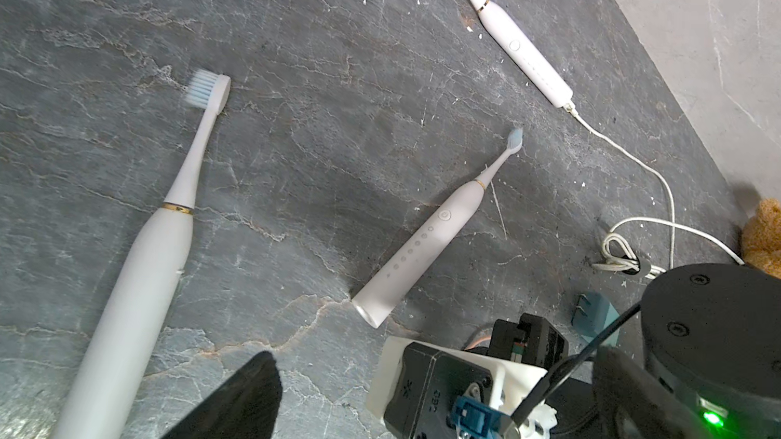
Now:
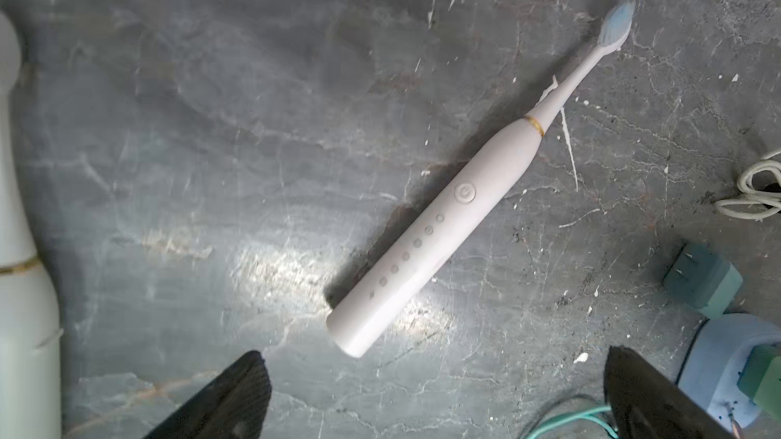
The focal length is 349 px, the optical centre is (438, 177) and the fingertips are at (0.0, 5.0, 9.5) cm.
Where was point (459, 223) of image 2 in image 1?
[442, 234]
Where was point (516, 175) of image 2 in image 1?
[472, 210]
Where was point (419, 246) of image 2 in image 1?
[419, 245]
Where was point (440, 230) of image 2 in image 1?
[431, 236]
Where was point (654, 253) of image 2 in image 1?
[561, 298]
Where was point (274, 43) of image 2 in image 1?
[345, 120]
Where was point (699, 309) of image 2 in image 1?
[597, 340]
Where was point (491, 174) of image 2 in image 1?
[458, 206]
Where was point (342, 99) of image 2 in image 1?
[375, 156]
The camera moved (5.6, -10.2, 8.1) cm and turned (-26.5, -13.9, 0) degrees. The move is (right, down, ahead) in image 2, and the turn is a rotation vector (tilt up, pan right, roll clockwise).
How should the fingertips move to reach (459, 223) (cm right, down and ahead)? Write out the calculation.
Same point in image 1: (442, 234)
Lens distortion: small
Corrected for the turn = (442, 234) rotated by (26.5, 13.9, 0) degrees = (532, 67)
Shift in y = 67 - 223 = -156 px
Pixels from centre = 67 - 177 = -110 px
Depth = (focal length * move down - pixels from centre * move ahead) / shift = (349 * (-10.2) - (-110) * 8.1) / (-156) = (-3559.8 - (-891)) / (-156) = -2668.8 / (-156) = 17.1 cm
Right of the camera: about 1.0 cm
Down from the camera: about 2.1 cm
From the fingertips = (right, down, depth) - fingertips = (1.0, 2.1, 17.1) - (0.0, 5.0, 9.5) = (1.0, -2.9, 7.6) cm
Between the fingers? no
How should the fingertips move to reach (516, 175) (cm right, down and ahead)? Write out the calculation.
Same point in image 1: (472, 210)
Lens distortion: small
Corrected for the turn = (472, 210) rotated by (26.5, 13.9, 0) degrees = (569, 38)
Shift in y = 38 - 175 = -137 px
Pixels from centre = 38 - 177 = -139 px
Depth = (focal length * move down - pixels from centre * move ahead) / shift = (349 * (-10.2) - (-139) * 8.1) / (-137) = (-3559.8 - (-1125.9)) / (-137) = -2433.9 / (-137) = 17.8 cm
Right of the camera = (x - centre x) * depth / focal length = (516 - 438) * 17.8 / 349 = 4.0 cm
Down from the camera = (y - centre y) * depth / focal length = (175 - 177) * 17.8 / 349 = -0.1 cm
From the fingertips = (right, down, depth) - fingertips = (4.0, -0.1, 17.8) - (0.0, 5.0, 9.5) = (4.0, -5.1, 8.3) cm
Between the fingers? no
